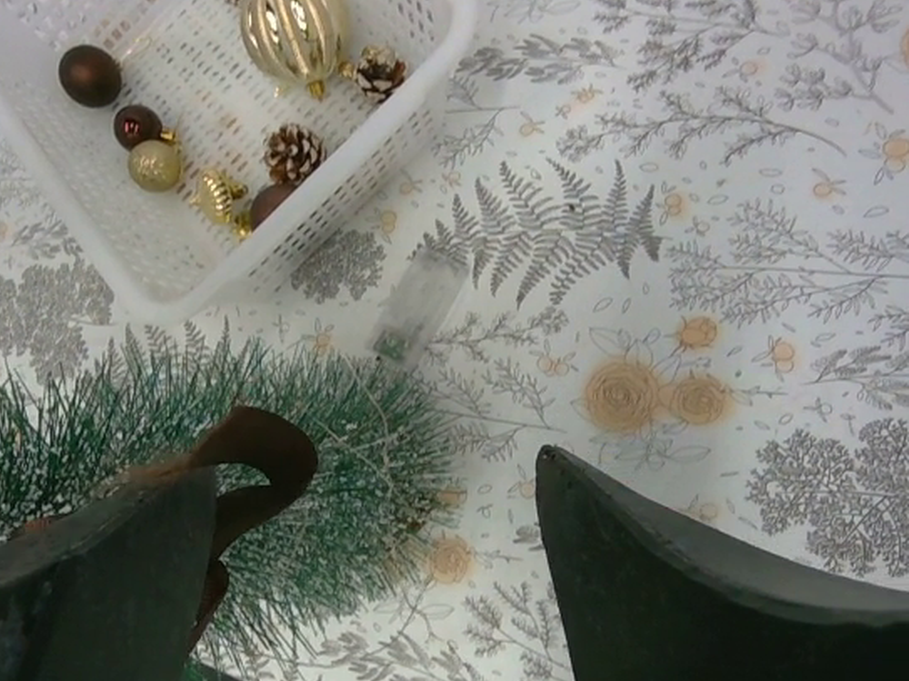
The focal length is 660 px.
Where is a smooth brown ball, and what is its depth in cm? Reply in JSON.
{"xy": [89, 72], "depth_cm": 51.5}
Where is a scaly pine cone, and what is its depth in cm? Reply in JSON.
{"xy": [297, 154], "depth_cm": 43.7}
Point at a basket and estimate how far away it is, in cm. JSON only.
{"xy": [169, 25], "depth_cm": 55.2}
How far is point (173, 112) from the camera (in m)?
0.533
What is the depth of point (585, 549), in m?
0.113
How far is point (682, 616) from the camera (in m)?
0.077
